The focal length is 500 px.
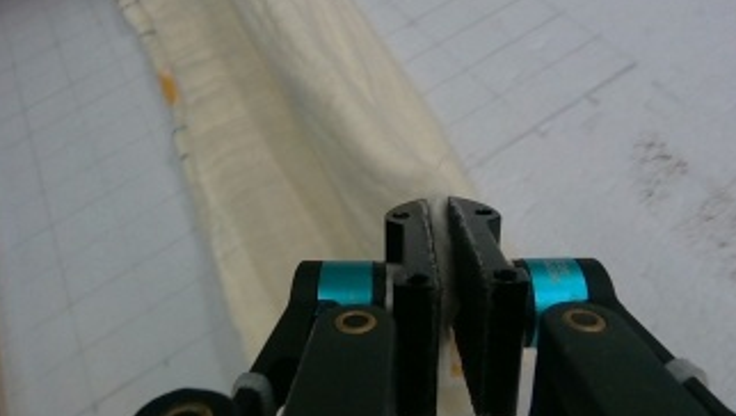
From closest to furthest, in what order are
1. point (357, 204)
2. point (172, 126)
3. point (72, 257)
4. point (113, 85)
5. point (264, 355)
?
1. point (264, 355)
2. point (357, 204)
3. point (72, 257)
4. point (172, 126)
5. point (113, 85)

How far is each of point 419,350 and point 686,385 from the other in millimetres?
37

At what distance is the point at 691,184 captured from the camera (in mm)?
149

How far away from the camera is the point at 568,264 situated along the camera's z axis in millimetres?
83

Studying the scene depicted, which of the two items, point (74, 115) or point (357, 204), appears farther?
point (74, 115)

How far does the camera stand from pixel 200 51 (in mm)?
233

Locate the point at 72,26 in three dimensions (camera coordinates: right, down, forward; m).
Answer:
(-0.156, -0.096, 0.269)

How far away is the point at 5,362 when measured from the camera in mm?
164

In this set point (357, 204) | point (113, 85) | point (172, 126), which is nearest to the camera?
point (357, 204)

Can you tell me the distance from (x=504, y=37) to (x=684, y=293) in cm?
11.8

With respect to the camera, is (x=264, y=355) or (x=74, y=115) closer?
(x=264, y=355)

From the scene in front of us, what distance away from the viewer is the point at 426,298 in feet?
0.254

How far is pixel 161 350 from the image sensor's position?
15.4 centimetres

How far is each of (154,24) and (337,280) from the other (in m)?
0.220

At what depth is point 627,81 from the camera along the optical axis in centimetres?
17.5

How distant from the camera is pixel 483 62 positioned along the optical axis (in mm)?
194

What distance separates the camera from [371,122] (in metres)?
0.150

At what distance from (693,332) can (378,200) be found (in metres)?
0.090

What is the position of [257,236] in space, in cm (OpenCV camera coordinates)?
(-3.7, 1.0, 17.0)

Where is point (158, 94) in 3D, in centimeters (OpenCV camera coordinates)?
(-9.2, -5.0, 22.3)

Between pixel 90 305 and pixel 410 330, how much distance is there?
0.446 feet

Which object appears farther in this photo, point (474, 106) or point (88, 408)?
point (474, 106)

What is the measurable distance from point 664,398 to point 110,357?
0.512 ft
